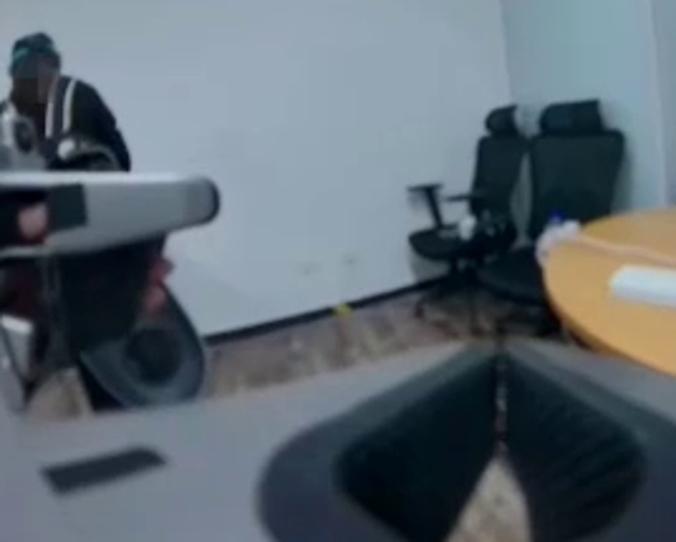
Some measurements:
(1) Say the depth of the strip at (672,288). (in centimetres) Use a full sentence. Don't guess: give "absent" if it isn't shown.
Solution: The camera is separated from the strip at (672,288) by 47cm.
(2) Guess how far pixel (392,26) is from the lens. (in centimetres) Use a full sentence.
Solution: In camera coordinates, pixel (392,26) has a depth of 200cm.
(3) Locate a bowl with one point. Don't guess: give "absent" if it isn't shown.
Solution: absent
